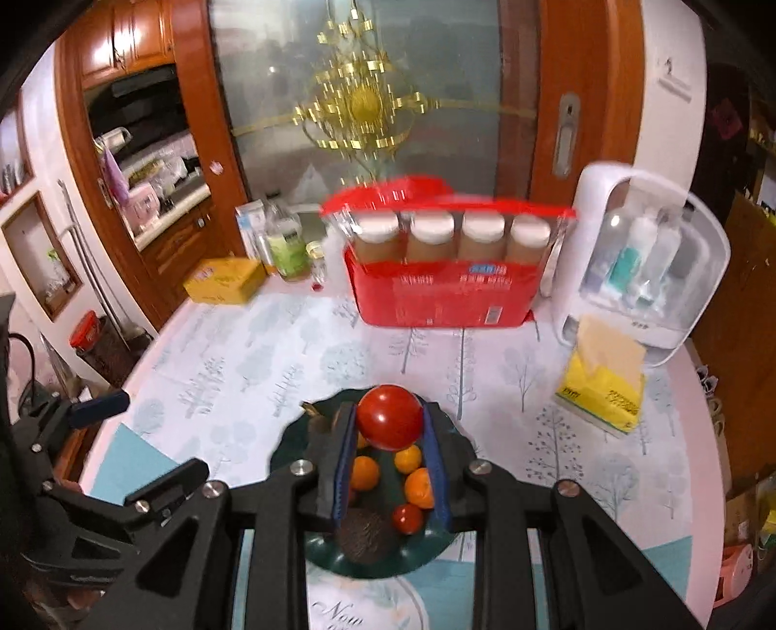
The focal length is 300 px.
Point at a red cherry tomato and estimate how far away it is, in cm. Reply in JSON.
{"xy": [389, 414], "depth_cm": 11.2}
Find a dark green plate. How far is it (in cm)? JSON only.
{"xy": [418, 547], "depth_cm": 25.1}
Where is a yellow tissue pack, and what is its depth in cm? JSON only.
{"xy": [602, 385], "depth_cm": 31.3}
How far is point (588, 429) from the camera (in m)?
0.333
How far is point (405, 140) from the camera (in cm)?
45.0
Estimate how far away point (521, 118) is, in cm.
37.1
